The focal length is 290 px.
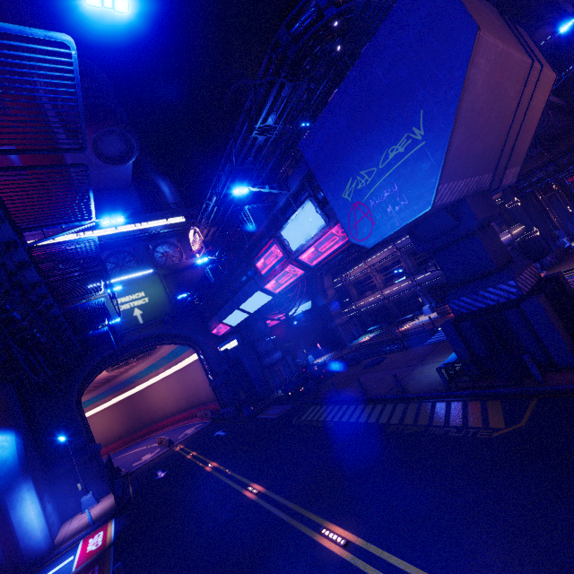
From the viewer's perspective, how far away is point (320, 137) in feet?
42.3

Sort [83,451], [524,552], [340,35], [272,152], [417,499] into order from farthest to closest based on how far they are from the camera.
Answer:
[272,152], [83,451], [340,35], [417,499], [524,552]

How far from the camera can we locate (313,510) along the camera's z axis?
9.96m

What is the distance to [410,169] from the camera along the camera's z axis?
10.3 meters

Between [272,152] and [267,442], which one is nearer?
[267,442]

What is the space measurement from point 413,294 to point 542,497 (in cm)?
3032

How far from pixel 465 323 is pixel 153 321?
28491 mm

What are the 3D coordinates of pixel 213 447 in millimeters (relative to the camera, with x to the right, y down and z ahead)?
(-6005, 13152, 23578)

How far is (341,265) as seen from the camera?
38531 millimetres

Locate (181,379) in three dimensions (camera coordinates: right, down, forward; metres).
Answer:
(-16.50, 14.53, 44.94)

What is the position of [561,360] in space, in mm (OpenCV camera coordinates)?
(10057, 2674, 10500)

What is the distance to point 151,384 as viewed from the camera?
162ft

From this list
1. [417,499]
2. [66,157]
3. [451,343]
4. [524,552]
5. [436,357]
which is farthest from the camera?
[66,157]

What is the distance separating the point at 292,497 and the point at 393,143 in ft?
46.2

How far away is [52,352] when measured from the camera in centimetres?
1902

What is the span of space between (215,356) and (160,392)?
22302mm

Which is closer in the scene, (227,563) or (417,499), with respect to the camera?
(417,499)

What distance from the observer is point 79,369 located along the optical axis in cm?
2680

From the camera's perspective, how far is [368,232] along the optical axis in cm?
1249

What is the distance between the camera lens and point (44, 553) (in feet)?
57.0

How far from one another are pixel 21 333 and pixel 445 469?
59.9ft

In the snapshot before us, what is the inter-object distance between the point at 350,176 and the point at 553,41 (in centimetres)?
2804

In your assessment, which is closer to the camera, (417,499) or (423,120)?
(417,499)
